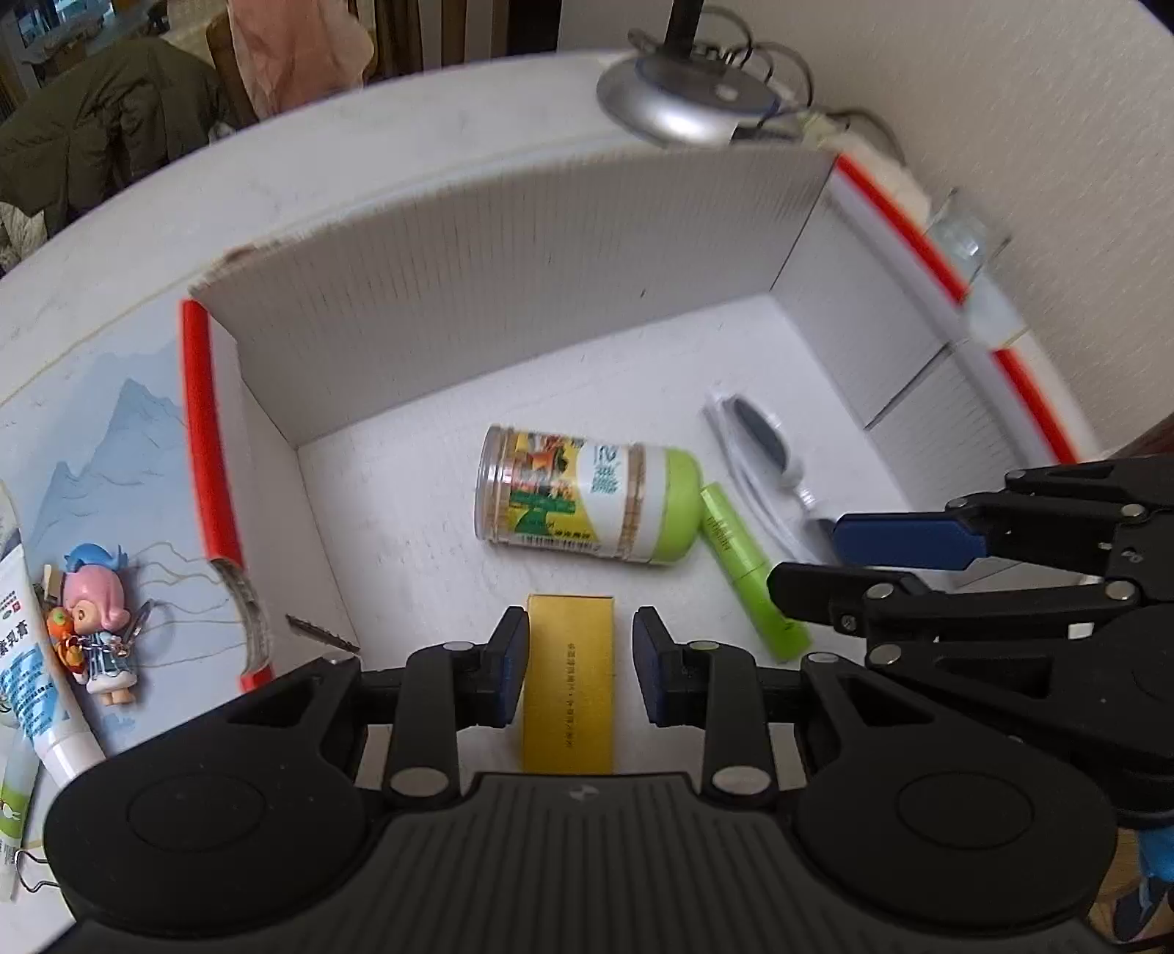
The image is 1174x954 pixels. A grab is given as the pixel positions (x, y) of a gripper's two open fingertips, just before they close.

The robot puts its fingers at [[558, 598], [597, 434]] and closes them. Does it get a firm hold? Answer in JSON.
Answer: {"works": false, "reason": "blocked"}

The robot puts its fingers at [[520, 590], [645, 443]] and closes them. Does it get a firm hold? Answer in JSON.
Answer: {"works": true}

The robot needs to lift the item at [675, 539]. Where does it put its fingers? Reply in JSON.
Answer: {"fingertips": [[573, 418], [609, 625]]}

